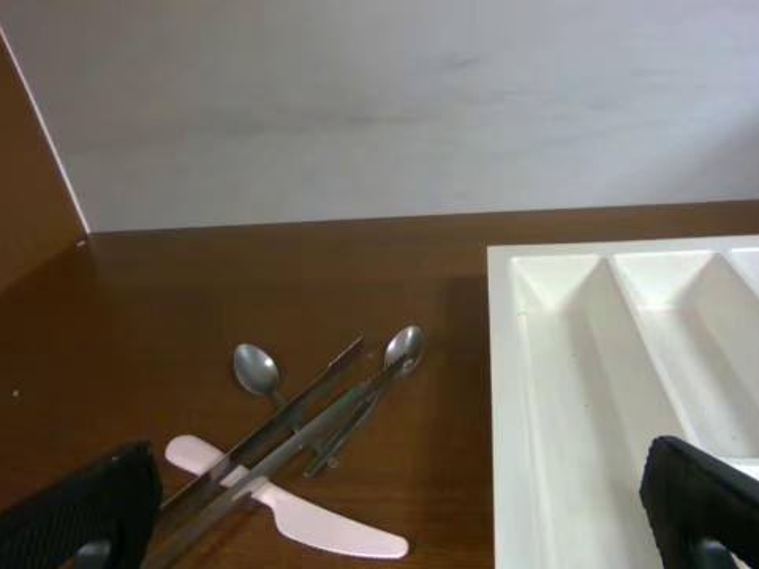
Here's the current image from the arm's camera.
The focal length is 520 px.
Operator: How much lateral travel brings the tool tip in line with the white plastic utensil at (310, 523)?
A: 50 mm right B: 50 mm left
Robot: B
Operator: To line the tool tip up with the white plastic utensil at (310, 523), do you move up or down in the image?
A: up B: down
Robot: B
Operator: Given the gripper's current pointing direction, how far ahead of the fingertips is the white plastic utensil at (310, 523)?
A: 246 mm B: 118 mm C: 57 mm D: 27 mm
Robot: B
